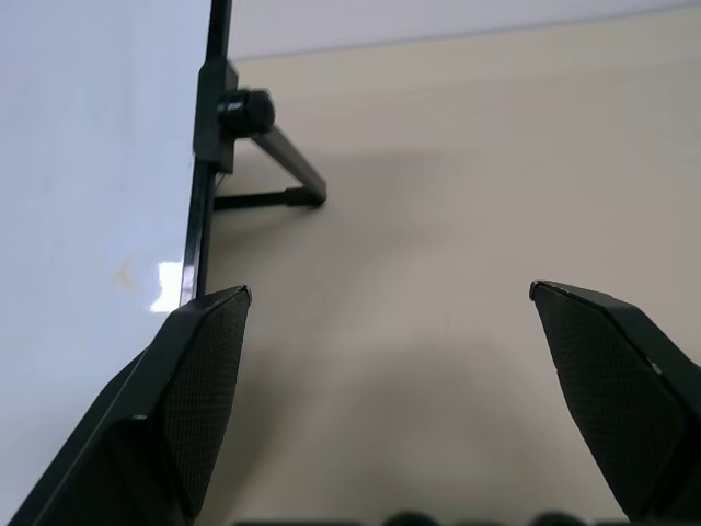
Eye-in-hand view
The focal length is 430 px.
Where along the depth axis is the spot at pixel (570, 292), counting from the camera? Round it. 4 inches.
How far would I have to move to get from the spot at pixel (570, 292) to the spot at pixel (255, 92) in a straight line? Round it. 4 inches.
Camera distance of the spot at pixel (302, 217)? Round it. 9 inches.
